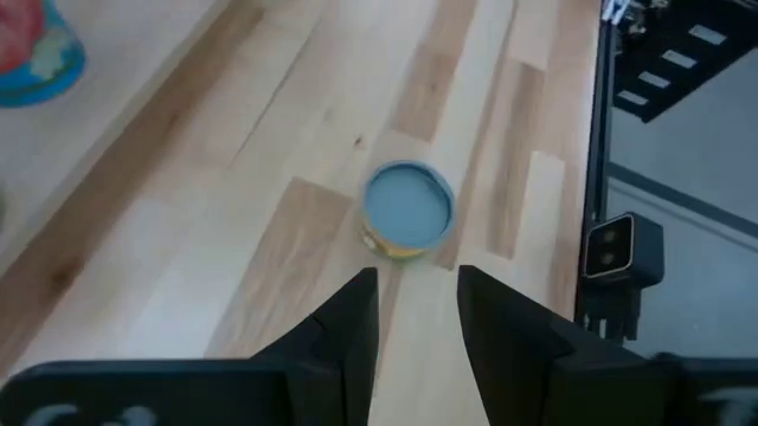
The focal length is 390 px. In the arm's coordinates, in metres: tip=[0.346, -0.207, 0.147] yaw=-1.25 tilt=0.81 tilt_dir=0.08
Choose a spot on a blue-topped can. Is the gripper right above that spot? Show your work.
Blue-topped can: at (40, 45)
Going straight down, the gripper lands at: (340, 344)
Error right in the picture ≈ -0.175 m
Error up in the picture ≈ 0.136 m
Picture right, in the arm's axes = (cos(yaw), sin(yaw)) = (cos(-1.25), sin(-1.25)) = (0.315, -0.949)
Picture up, in the arm's axes = (-sin(yaw), cos(yaw)) = (0.949, 0.315)
Move = error right * picture right + error up * picture up = -0.175 * (0.315, -0.949) + 0.136 * (0.949, 0.315) = (0.074, 0.209) m
Goal = tip + move = (0.346, -0.207) + (0.074, 0.209) = (0.420, 0.002) m
Length of the move = sqrt(0.074^2 + 0.209^2) = 0.222 m
Lined up (within 0.02 m)? 0.222 >= 0.02, so no
